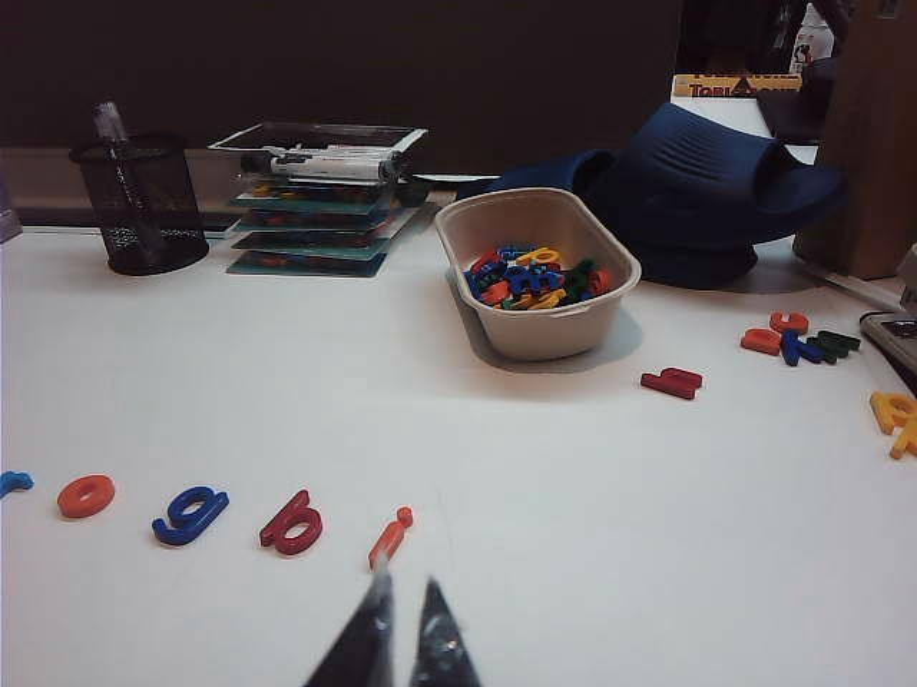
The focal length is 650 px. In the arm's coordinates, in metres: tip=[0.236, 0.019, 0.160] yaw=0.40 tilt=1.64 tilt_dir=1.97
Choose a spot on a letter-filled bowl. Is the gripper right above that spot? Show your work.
Letter-filled bowl: at (545, 332)
Going straight down, the gripper lands: below the image
Gap right in the image ≈ 0.046 m
Gap up in the image ≈ 0.284 m
Image right, in the arm's axes = (cos(yaw), sin(yaw)) = (cos(0.40), sin(0.40)) = (0.921, 0.389)
Image up, in the arm's axes = (-sin(yaw), cos(yaw)) = (-0.389, 0.921)
Move = gap right · image right + gap up · image up = 0.046 · (0.921, 0.389) + 0.284 · (-0.389, 0.921) = (-0.068, 0.279) m
Target = tip + move = (0.236, 0.019) + (-0.068, 0.279) = (0.168, 0.298) m
Length of the move = √((-0.068)² + 0.279²) = 0.287 m
Lined up (within 0.02 m)? 0.287 ≥ 0.02, so no
